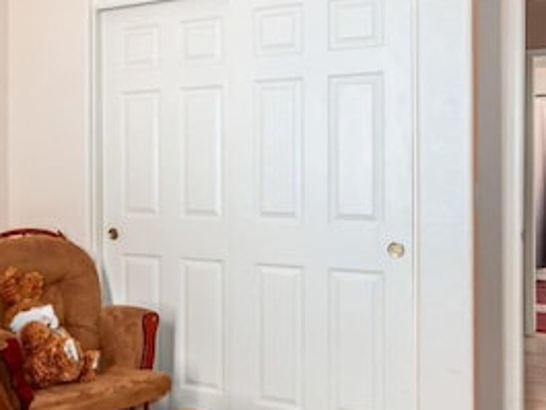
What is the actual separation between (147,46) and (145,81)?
0.54ft

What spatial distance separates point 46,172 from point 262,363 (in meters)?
1.42

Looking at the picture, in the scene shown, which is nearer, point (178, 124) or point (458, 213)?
point (458, 213)

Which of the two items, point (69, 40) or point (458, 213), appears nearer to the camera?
point (458, 213)

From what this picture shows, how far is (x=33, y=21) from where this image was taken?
301 centimetres

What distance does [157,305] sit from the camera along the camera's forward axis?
9.57ft

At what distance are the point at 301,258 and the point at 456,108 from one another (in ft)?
2.76

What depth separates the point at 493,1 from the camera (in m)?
2.97

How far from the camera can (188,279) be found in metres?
2.85

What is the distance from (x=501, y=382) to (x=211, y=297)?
1.39m

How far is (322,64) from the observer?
2554 millimetres

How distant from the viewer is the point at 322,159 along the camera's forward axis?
8.45ft

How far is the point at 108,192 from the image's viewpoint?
117 inches

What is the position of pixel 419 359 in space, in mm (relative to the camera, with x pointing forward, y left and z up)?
(2427, -525, -568)

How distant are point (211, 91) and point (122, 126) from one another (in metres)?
0.50

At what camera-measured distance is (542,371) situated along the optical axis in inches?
160

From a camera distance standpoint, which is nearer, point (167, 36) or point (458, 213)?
point (458, 213)

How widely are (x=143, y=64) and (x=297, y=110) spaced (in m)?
0.81

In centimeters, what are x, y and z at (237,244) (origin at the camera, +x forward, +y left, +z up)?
(274, 17, -17)

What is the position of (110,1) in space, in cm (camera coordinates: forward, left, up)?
(287, 79, 98)

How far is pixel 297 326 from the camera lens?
2.66 meters
